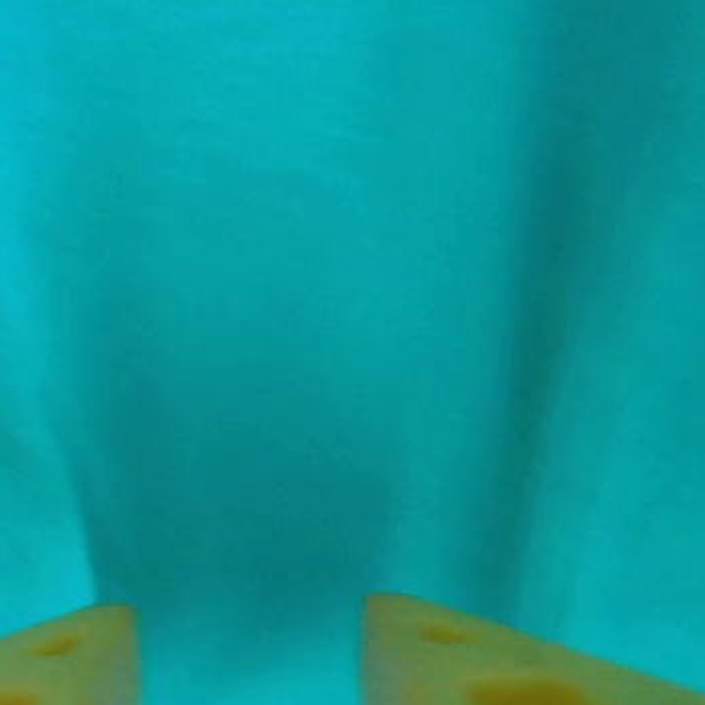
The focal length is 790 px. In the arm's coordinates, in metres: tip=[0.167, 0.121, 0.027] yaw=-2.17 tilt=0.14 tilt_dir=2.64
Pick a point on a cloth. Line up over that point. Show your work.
Cloth: at (227, 244)
Spot straight below the gripper: (247, 538)
Offset right in the picture ≈ -0.001 m
Offset up in the picture ≈ 0.044 m
Picture right, in the arm's axes = (cos(yaw), sin(yaw)) = (cos(-2.17), sin(-2.17)) = (-0.564, -0.826)
Picture up, in the arm's axes = (-sin(yaw), cos(yaw)) = (0.826, -0.564)
Move = offset right * picture right + offset up * picture up = -0.001 * (-0.564, -0.826) + 0.044 * (0.826, -0.564) = (0.037, -0.024) m
Goal = tip + move = (0.167, 0.121) + (0.037, -0.024) = (0.204, 0.097) m
Length of the move = sqrt(0.037^2 + (-0.024)^2) = 0.044 m
Lined up to begin with (within 0.02 m)? 0.044 >= 0.02, so no
